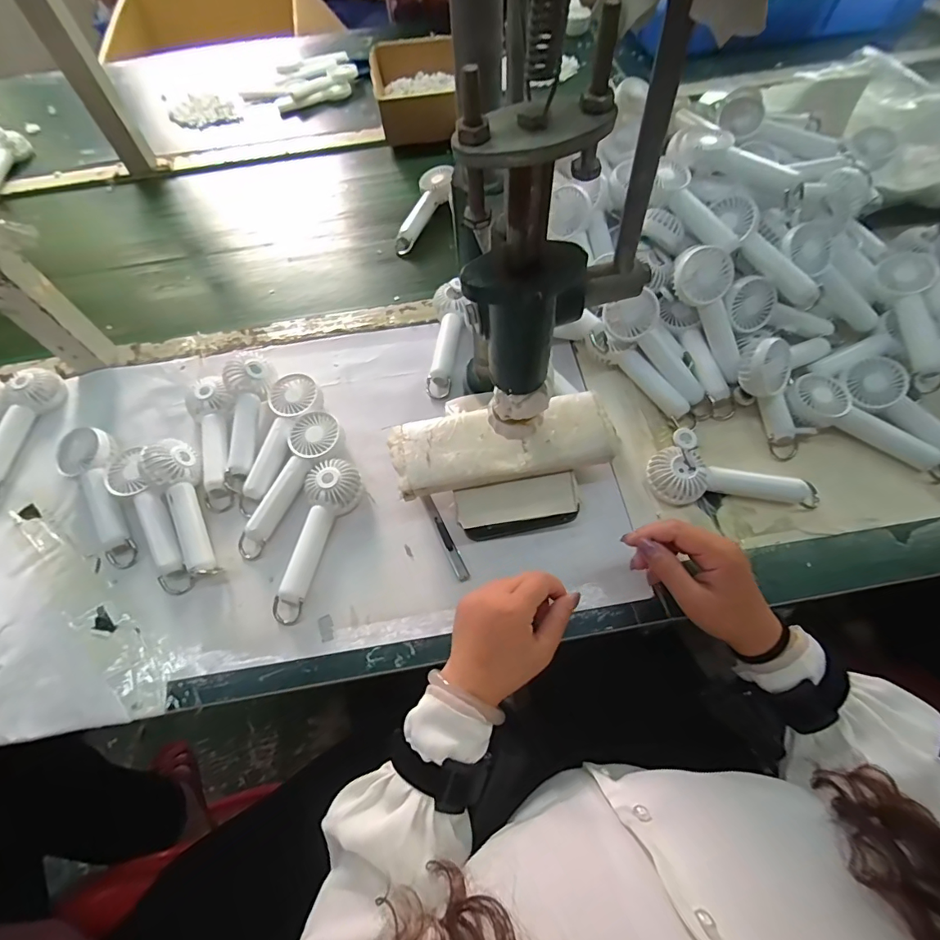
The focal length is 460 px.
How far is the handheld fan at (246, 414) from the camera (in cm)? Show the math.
Edges: (258, 357), (227, 482)
Actual size ≈ 14.5 cm
Apparent size = √((258 − 227)² + (482 − 357)²) = 129 px
Depth = focal length × actual size ÷ apparent size = 460 × 14.5 ÷ 129 = 51.7 cm
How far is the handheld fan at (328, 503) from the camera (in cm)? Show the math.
Edges: (350, 463), (274, 617)
Actual size ≈ 17.0 cm
Apparent size = √((350 − 274)² + (617 − 463)²) = 172 px
Depth = focal length × actual size ÷ apparent size = 460 × 17.0 ÷ 172 = 45.5 cm
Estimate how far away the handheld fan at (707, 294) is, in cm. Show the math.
Edges: (719, 247), (728, 382)
Actual size ≈ 14.4 cm
Apparent size = √((728 − 719)² + (382 − 247)²) = 135 px
Depth = focal length × actual size ÷ apparent size = 460 × 14.4 ÷ 135 = 49.1 cm
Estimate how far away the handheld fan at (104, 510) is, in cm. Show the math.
Edges: (88, 427), (118, 569)
Actual size ≈ 15.2 cm
Apparent size = √((118 − 88)² + (569 − 427)²) = 145 px
Depth = focal length × actual size ÷ apparent size = 460 × 15.2 ÷ 145 = 48.2 cm
